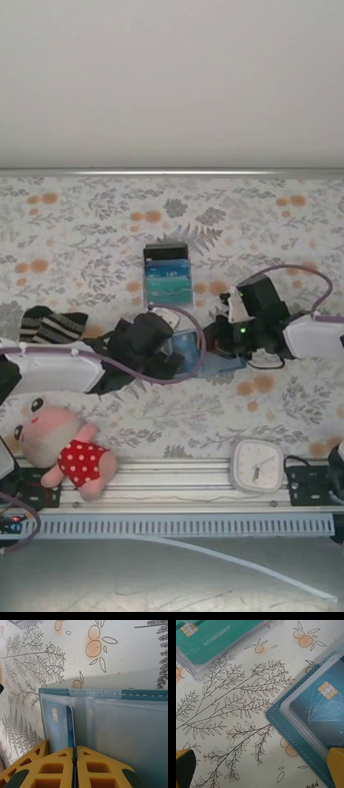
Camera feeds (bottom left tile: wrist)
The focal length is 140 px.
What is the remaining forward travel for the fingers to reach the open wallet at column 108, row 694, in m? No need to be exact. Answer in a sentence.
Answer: The remaining forward travel before the fingers are even with the open wallet at column 108, row 694 is 0.01 m.
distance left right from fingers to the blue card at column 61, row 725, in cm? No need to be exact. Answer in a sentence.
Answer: In the left-right direction, the blue card at column 61, row 725 is displaced from the claw by 1 cm left.
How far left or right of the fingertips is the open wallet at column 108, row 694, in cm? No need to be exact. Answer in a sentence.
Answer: Lining my fingers up with the open wallet at column 108, row 694 takes a sideways move of 2 cm right.
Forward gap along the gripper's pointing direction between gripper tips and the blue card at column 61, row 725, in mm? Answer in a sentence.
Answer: The approach depth from the fingertips to the blue card at column 61, row 725 is about 25 mm.
